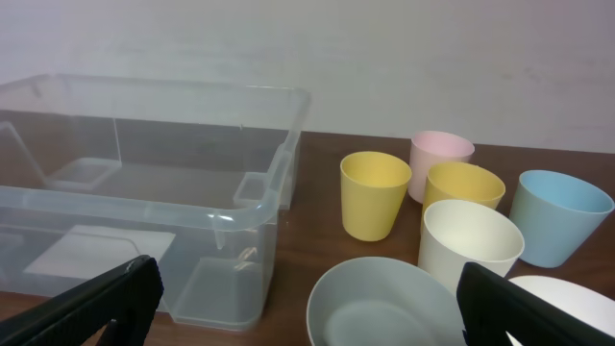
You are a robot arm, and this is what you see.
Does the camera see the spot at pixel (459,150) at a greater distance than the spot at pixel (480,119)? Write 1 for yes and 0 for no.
0
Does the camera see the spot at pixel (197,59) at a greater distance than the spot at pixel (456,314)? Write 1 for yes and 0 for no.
1
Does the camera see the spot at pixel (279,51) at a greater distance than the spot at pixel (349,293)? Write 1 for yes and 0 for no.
1
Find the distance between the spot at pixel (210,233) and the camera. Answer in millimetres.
190 mm or so.
